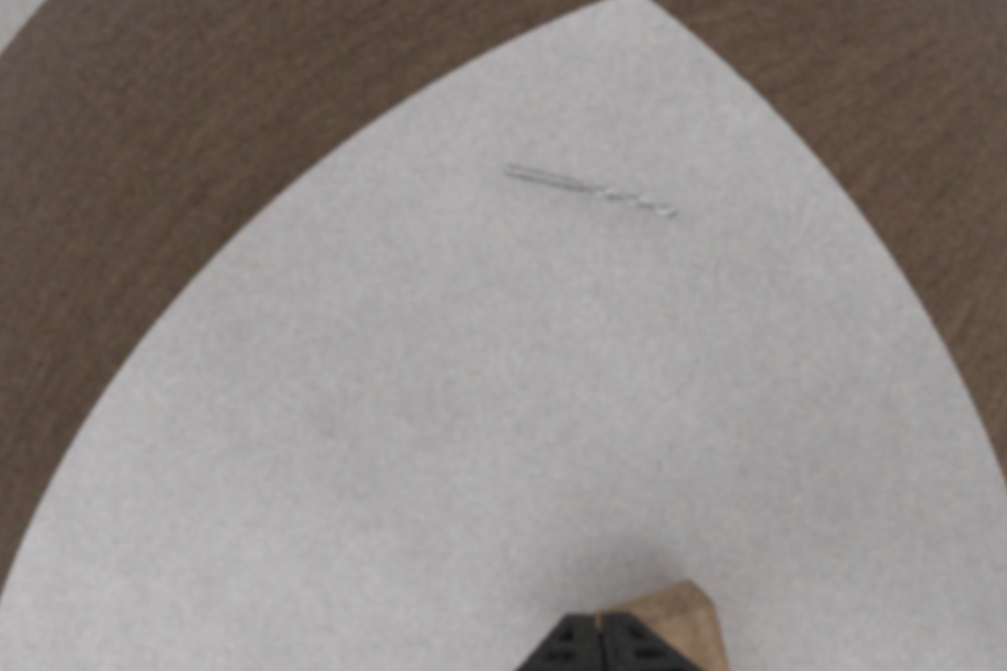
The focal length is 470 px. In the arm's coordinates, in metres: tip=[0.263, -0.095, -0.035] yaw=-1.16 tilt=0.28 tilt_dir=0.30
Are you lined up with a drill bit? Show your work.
Drill bit: pixel (583, 188)
Where the gripper would land: (578, 569)
Error right in the picture ≈ 0.001 m
Error up in the picture ≈ 0.132 m
Picture right, in the arm's axes = (cos(yaw), sin(yaw)) = (cos(-1.16), sin(-1.16)) = (0.399, -0.917)
Picture up, in the arm's axes = (-sin(yaw), cos(yaw)) = (0.917, 0.399)
Move = error right * picture right + error up * picture up = 0.001 * (0.399, -0.917) + 0.132 * (0.917, 0.399) = (0.121, 0.052) m
New position = tip + move = (0.263, -0.095) + (0.121, 0.052) = (0.384, -0.043) m
Length of the move = sqrt(0.121^2 + 0.052^2) = 0.132 m
Lined up (within 0.02 m)? 0.132 >= 0.02, so no
